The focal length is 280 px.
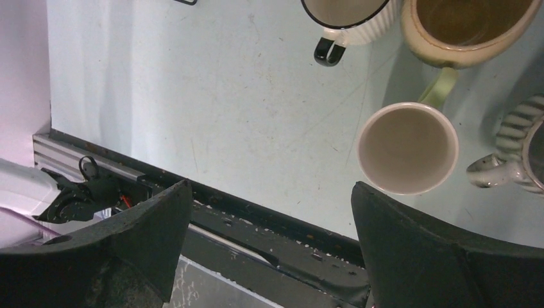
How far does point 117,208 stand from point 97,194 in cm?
6.0

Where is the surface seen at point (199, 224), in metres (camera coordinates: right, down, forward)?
(-0.132, 0.123, 0.487)

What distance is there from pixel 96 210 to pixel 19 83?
39.3 cm

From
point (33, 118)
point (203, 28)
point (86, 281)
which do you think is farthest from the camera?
point (33, 118)

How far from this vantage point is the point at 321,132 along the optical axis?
36.9 centimetres

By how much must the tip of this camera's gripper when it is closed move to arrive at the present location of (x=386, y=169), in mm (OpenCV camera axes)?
(110, -2, 118)

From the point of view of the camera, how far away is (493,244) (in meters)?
0.07

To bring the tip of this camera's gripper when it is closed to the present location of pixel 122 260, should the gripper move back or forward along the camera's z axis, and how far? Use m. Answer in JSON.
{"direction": "back", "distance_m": 0.070}

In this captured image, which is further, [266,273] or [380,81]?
[266,273]

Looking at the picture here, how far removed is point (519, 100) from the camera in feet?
0.91

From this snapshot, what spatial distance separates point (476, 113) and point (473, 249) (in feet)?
0.97

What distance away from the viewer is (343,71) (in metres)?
0.34

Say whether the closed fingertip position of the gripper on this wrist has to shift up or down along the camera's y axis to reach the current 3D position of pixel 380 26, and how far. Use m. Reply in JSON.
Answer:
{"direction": "up", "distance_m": 0.142}

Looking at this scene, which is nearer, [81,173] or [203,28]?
[203,28]

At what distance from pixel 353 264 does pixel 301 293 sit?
0.321 ft

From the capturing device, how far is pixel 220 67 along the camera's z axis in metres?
0.42

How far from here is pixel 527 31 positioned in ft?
0.87

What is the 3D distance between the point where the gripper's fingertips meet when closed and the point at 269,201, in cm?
27.8

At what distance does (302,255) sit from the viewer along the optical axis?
0.41 meters

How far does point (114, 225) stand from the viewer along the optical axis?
3.40 inches

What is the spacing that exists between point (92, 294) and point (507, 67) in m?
0.37

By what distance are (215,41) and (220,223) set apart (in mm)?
291

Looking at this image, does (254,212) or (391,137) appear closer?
(391,137)

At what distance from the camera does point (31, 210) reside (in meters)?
0.41

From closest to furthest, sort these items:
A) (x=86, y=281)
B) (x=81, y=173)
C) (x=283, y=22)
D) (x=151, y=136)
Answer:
(x=86, y=281)
(x=283, y=22)
(x=151, y=136)
(x=81, y=173)

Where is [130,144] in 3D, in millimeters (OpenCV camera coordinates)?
(-279, -18, 533)

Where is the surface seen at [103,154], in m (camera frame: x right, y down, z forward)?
(-0.360, 0.000, 0.579)
